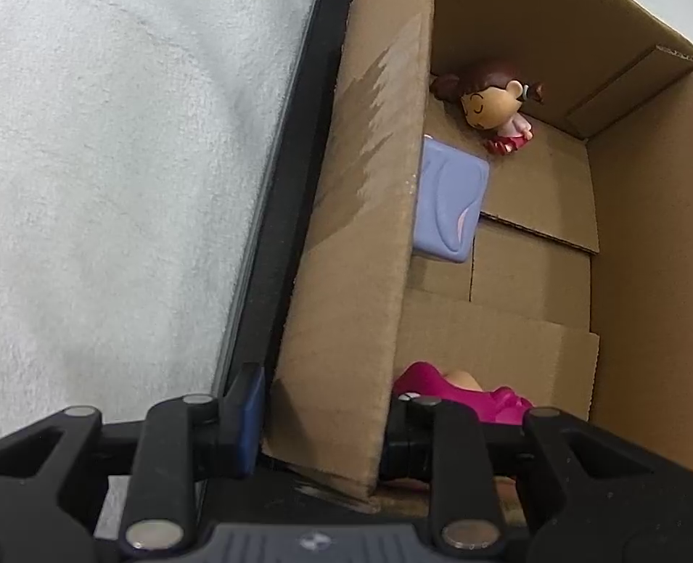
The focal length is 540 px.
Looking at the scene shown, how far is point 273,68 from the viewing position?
0.770 feet

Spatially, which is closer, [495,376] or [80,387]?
[80,387]

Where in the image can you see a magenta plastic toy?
(453, 392)

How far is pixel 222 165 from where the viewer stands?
0.700 feet

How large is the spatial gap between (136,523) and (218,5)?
0.779 ft

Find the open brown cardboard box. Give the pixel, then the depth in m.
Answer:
(363, 228), 0.134 m

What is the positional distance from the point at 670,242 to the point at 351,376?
0.18 metres

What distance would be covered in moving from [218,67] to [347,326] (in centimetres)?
15.3

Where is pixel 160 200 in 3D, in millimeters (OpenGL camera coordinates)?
(-72, 31, -200)

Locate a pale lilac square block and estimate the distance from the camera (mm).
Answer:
(450, 207), 183 mm

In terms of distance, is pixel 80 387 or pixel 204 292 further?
pixel 204 292

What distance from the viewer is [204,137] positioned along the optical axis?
0.21 metres

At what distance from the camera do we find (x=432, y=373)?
7.00 inches

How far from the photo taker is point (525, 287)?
243mm

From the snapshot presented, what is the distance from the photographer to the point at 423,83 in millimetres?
125

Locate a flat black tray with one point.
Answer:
(279, 207)

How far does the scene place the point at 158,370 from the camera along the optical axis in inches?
7.37

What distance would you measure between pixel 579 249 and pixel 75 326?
0.23 m

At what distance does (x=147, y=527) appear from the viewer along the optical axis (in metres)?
0.06

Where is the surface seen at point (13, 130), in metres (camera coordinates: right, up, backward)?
(-0.132, 0.059, -0.180)

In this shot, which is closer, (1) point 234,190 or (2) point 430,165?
(2) point 430,165
